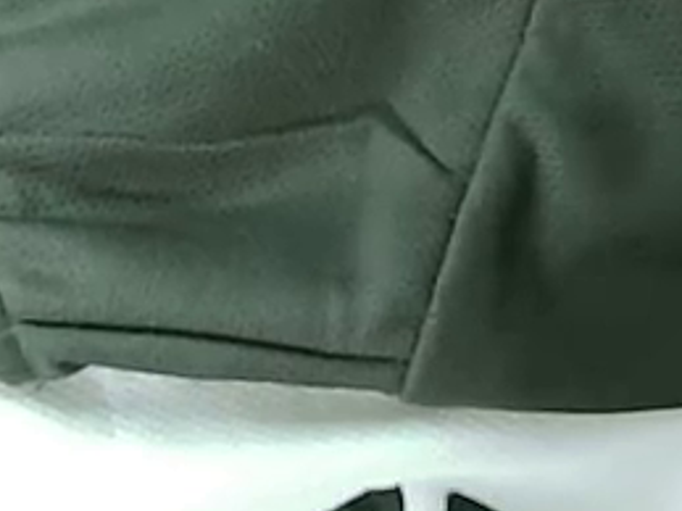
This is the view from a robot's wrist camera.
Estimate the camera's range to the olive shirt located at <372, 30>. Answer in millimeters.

~158 mm

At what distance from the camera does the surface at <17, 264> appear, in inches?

~6.1 in

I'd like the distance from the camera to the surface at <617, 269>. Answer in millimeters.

~150 mm

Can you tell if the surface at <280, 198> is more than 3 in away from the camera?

yes

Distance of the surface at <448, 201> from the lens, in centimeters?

~15.1 cm

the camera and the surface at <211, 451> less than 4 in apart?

no

